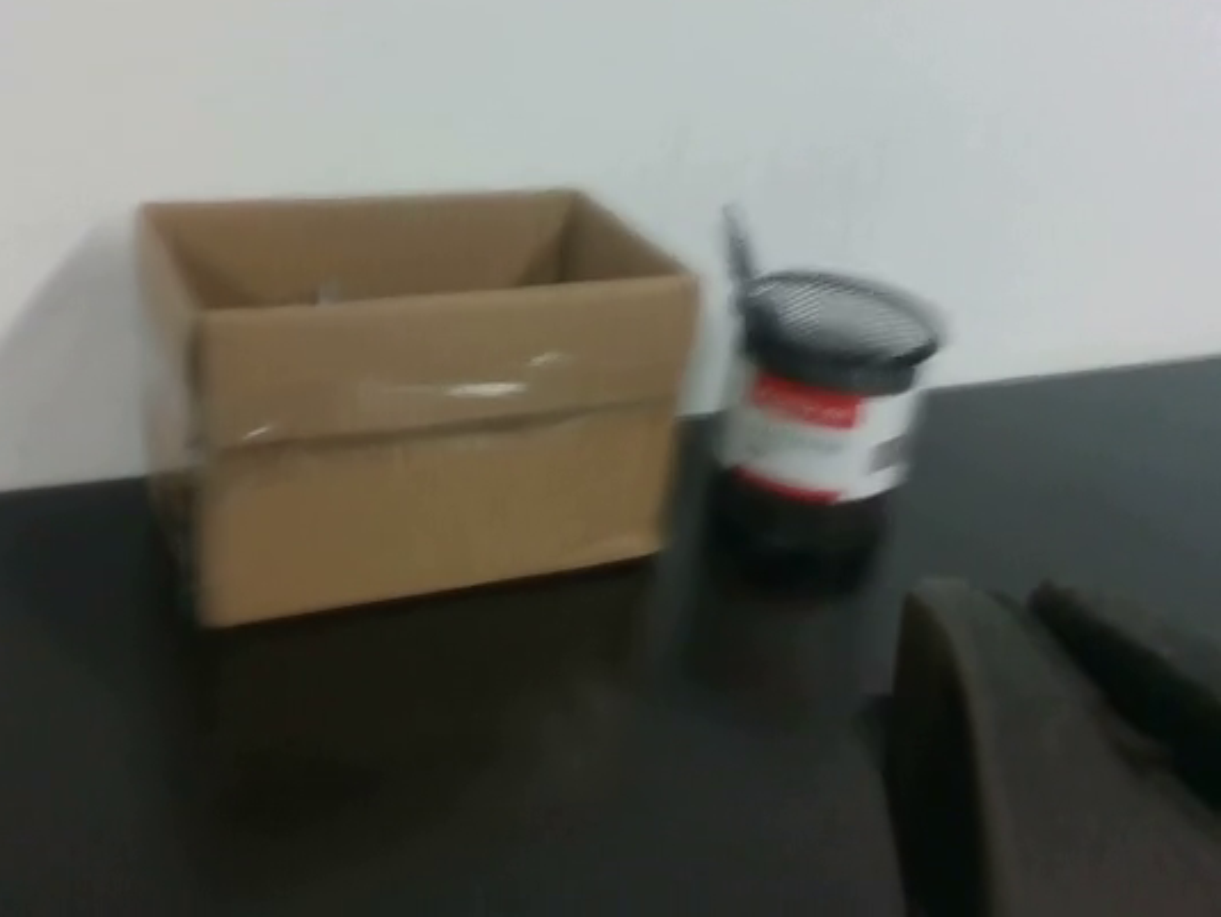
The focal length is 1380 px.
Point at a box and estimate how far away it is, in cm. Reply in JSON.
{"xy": [415, 392], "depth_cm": 50.2}
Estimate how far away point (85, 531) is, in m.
0.59
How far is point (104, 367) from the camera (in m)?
0.60
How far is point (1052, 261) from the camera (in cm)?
78.9
